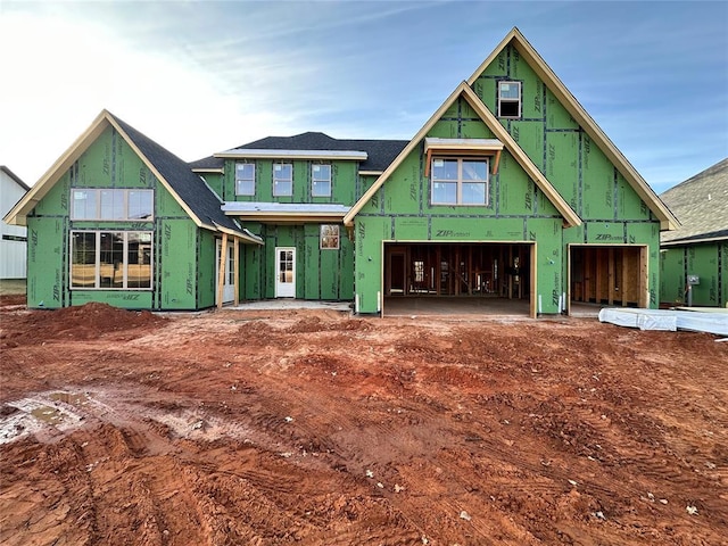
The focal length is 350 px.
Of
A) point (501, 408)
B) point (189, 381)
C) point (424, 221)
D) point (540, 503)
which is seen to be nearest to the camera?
point (540, 503)

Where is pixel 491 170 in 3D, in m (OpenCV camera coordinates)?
(4.35, -3.50, 11.74)

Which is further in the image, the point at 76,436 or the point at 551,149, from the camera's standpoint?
the point at 551,149

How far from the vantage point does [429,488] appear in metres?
2.74

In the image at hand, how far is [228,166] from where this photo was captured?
56.0 ft

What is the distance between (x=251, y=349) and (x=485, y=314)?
8379mm

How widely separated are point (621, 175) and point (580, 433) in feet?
41.4

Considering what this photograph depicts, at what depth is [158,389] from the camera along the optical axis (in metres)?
5.05

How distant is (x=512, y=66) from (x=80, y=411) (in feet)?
52.7

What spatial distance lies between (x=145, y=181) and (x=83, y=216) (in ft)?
8.43

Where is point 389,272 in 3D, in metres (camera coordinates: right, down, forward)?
(1.52, -0.03, 20.48)

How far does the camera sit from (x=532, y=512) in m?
2.46

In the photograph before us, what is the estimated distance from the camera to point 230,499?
2549 mm

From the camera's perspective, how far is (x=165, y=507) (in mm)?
2479

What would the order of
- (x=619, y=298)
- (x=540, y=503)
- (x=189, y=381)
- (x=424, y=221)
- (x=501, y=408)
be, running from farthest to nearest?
(x=619, y=298)
(x=424, y=221)
(x=189, y=381)
(x=501, y=408)
(x=540, y=503)

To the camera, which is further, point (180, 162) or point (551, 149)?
point (180, 162)

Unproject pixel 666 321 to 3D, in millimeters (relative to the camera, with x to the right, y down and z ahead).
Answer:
(8348, 1336, 9539)

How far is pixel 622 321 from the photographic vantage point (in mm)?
10234

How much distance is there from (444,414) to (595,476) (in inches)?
63.0

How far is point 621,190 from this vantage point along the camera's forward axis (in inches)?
497

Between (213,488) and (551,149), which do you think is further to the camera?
(551,149)

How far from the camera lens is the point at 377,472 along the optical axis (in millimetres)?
2943

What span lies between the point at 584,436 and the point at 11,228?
1307 inches
